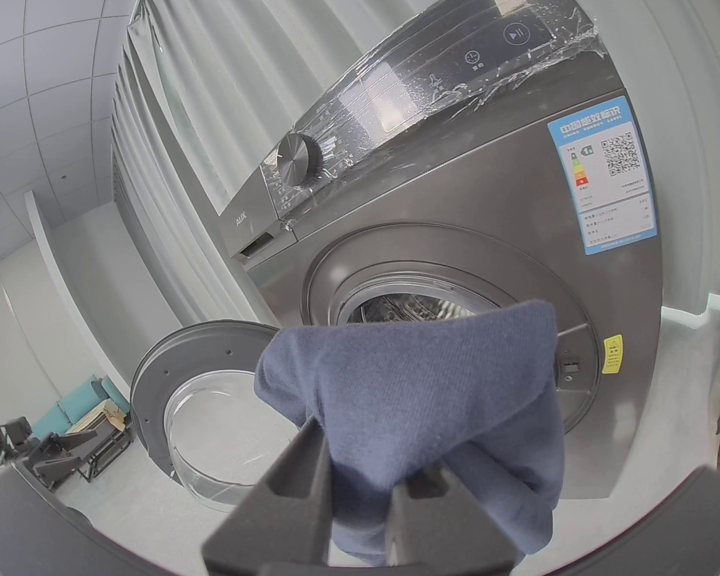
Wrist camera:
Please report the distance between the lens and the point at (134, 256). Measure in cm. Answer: around 309.6 centimetres
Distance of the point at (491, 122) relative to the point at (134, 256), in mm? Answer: around 4727 millimetres
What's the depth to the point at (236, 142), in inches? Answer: around 39.6 inches
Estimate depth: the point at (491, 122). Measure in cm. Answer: around 15.3 centimetres
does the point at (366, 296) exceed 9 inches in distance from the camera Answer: yes
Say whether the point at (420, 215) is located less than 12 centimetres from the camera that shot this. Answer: no
